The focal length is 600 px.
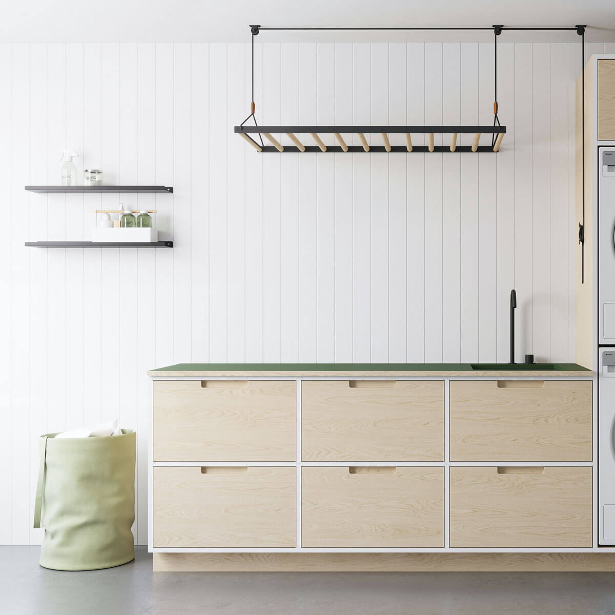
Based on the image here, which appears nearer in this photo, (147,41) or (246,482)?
(246,482)

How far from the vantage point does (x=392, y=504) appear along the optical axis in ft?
8.52

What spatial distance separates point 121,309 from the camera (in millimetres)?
3104

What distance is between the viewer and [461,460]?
8.53ft

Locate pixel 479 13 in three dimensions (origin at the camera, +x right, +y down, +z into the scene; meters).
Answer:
(0.79, -1.36, 2.76)

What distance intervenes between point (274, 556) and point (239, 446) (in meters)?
0.56

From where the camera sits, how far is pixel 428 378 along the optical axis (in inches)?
103

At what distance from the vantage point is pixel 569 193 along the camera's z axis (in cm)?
303

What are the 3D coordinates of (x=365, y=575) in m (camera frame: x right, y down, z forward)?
(0.26, 1.20, 2.67)

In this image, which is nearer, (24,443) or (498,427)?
(498,427)

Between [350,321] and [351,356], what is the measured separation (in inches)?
7.1

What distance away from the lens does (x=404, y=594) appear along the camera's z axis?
2.46m

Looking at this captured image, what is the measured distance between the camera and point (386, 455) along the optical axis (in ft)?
8.55

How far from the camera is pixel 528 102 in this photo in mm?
3041

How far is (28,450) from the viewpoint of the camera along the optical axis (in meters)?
3.11

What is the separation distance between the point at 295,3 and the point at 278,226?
40.6 inches

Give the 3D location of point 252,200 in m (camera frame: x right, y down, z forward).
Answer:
(-0.28, -0.55, 3.09)

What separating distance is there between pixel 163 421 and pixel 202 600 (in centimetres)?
75

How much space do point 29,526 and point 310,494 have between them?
5.15ft

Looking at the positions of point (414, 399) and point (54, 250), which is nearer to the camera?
point (414, 399)

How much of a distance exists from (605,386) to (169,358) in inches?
81.9
